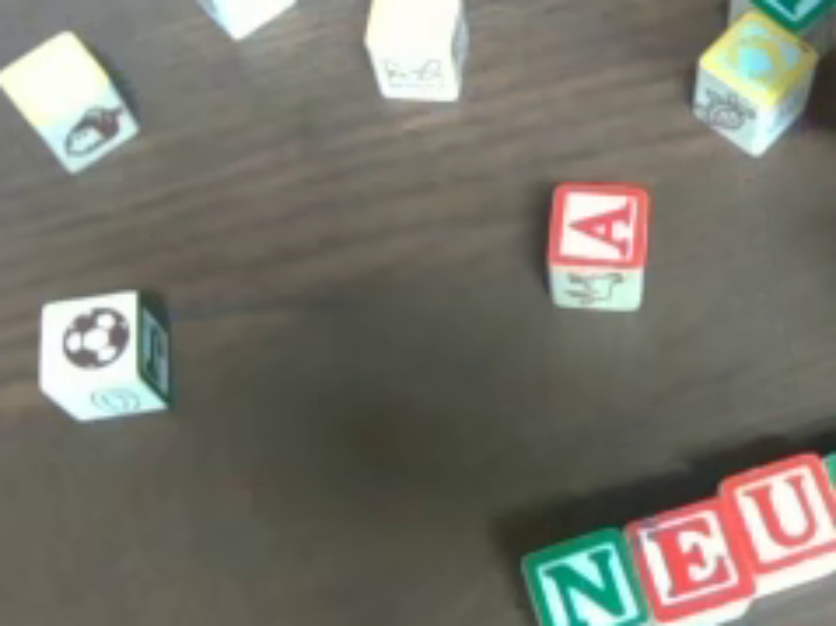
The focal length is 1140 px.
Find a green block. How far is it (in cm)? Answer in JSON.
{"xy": [592, 610], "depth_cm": 31.2}
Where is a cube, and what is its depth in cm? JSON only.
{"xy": [103, 340], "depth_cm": 34.9}
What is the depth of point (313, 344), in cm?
38.0
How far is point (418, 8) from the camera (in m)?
0.395
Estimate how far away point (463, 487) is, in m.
0.359
